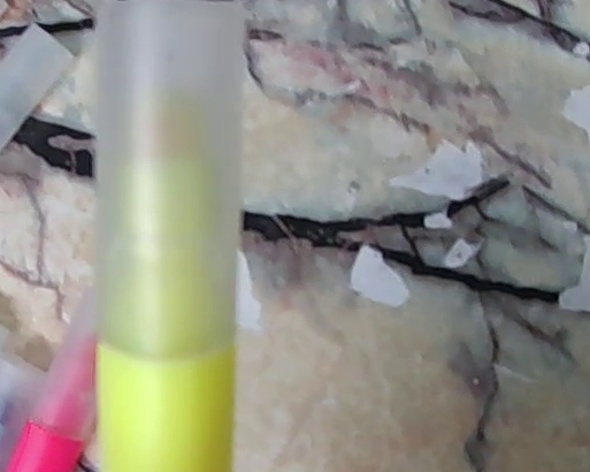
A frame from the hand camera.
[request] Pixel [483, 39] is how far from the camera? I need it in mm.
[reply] ~186 mm
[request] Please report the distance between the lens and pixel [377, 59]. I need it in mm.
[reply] ~189 mm
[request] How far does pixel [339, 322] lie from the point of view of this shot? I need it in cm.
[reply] ~17.9 cm
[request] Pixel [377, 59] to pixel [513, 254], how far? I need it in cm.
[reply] ~5.8 cm
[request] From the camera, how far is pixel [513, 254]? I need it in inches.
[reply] ~6.9 in
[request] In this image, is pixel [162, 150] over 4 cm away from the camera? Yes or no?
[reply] yes
